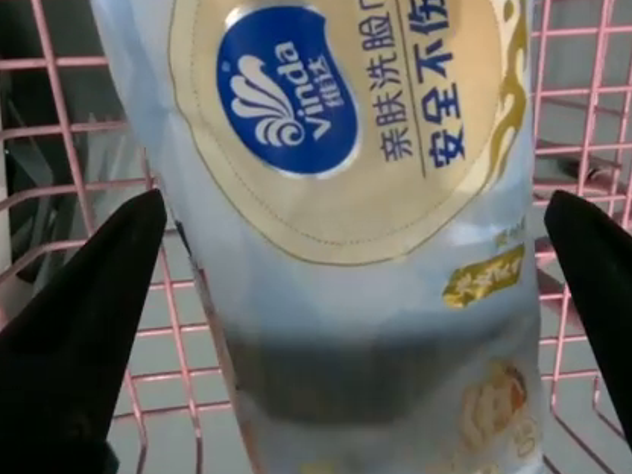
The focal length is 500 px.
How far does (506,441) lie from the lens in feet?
0.36

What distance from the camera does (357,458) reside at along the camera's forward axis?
0.10 m

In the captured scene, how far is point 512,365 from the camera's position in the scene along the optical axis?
10.3 centimetres

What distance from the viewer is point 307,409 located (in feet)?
0.32

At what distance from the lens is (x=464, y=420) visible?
101 mm

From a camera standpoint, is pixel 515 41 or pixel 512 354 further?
pixel 512 354

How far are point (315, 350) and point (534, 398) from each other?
54mm

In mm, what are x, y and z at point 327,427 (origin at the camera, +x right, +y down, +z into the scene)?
(2, 38, 98)

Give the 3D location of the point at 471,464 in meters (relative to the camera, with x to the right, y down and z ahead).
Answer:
(0.033, 0.048, 0.105)

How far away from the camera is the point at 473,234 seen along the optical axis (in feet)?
0.29

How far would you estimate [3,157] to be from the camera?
608mm

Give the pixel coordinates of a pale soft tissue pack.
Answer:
(347, 134)

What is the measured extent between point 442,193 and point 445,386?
39mm

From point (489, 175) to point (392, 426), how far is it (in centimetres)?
5.2

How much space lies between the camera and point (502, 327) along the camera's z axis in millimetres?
97

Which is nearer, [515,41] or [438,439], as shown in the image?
[515,41]
